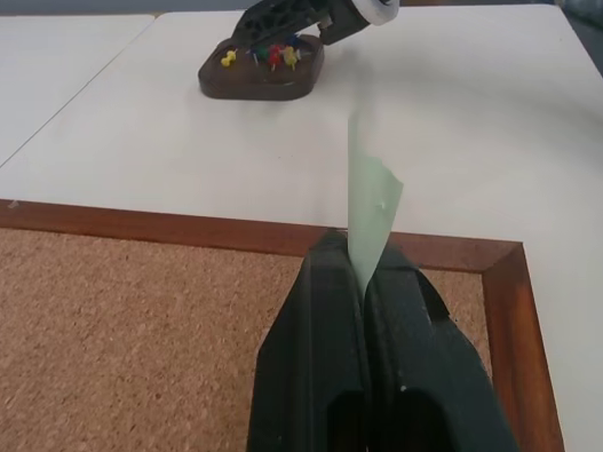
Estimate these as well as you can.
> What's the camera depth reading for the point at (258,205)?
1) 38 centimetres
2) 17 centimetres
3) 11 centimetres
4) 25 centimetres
4
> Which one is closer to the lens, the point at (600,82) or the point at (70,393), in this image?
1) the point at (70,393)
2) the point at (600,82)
1
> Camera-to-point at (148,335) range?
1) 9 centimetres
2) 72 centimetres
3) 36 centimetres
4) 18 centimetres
4
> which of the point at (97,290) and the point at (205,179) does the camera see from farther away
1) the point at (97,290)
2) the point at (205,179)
2
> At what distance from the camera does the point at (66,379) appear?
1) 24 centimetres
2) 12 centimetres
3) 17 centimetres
3
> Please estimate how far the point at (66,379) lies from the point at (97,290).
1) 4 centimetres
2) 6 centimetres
1
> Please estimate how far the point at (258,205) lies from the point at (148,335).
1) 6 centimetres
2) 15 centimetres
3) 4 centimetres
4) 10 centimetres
4
